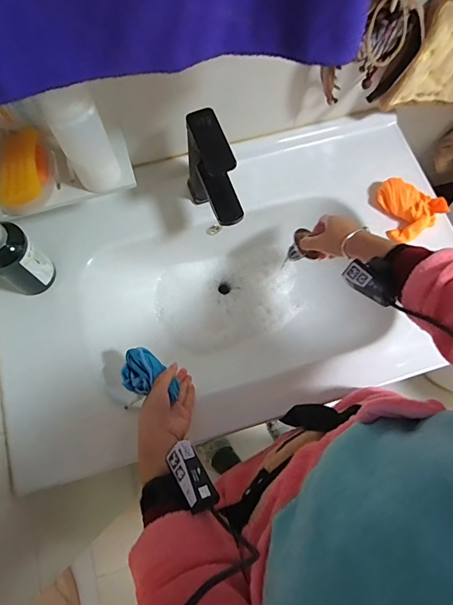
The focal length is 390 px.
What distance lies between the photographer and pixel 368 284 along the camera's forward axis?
0.501 metres

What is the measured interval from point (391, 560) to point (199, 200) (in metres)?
0.596

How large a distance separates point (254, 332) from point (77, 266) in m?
0.348

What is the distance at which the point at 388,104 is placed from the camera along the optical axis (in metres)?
0.679

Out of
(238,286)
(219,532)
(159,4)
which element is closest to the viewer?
(159,4)

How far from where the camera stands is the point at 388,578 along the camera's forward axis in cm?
20.9

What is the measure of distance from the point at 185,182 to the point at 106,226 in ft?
0.540

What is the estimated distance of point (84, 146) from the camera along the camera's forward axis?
1.539 ft

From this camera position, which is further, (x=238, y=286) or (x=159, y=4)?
(x=238, y=286)

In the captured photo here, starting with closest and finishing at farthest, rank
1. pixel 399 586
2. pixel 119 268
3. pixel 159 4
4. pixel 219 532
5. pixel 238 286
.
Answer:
pixel 399 586 → pixel 159 4 → pixel 219 532 → pixel 119 268 → pixel 238 286

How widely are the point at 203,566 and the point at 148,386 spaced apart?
0.244m

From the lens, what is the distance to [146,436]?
1.617 ft

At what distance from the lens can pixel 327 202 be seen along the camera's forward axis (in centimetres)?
72.4

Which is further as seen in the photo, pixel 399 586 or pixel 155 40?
pixel 155 40

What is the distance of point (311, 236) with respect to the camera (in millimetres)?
626

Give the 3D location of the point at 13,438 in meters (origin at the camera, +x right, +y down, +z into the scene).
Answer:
(-0.308, 0.195, 0.557)

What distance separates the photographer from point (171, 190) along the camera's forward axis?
0.687 metres

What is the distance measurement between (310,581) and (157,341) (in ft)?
1.712

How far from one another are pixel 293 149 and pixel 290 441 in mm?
540

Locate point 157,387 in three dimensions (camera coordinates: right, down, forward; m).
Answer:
(-0.097, 0.117, 0.544)

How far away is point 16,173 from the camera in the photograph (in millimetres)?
505

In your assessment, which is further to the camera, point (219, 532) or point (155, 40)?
point (219, 532)

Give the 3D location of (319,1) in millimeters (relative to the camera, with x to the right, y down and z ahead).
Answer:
(76, -248, 318)
